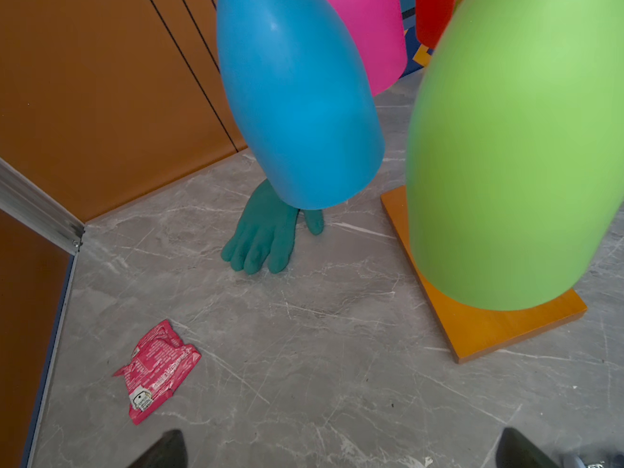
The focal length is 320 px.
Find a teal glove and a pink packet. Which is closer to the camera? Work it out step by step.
Teal glove: pixel (266, 226), depth: about 43.0 cm
Pink packet: pixel (162, 362), depth: about 36.3 cm
Depths: 36.3 < 43.0
Closer to the camera: pink packet
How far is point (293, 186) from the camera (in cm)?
18.8
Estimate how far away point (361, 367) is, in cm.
31.9
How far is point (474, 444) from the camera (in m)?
0.265
